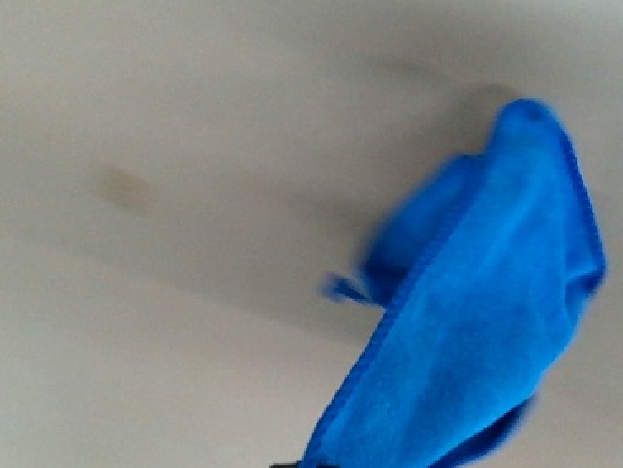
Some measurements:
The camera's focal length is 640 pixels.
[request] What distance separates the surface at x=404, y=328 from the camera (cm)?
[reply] 16.8 centimetres
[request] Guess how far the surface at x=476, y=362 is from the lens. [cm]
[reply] 18.1 centimetres
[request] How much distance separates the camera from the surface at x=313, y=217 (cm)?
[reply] 36.7 centimetres
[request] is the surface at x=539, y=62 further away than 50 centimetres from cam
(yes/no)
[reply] no
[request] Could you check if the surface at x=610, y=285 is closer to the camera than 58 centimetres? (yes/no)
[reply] yes
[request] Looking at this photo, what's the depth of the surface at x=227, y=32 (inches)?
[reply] 13.2 inches
